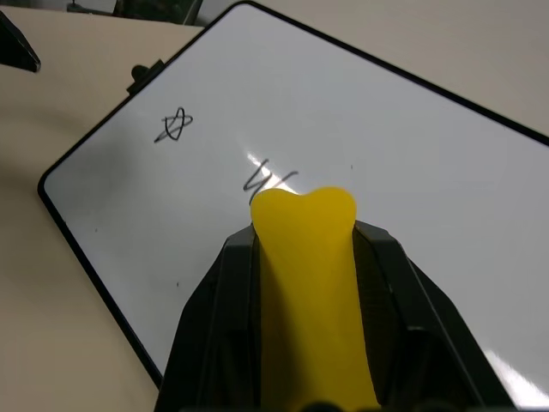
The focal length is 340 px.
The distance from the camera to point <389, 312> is 6.7 centimetres.
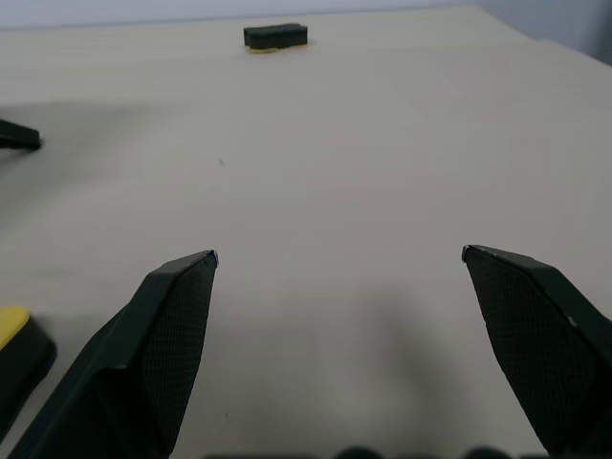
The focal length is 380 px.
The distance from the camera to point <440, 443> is 10.6 centimetres.
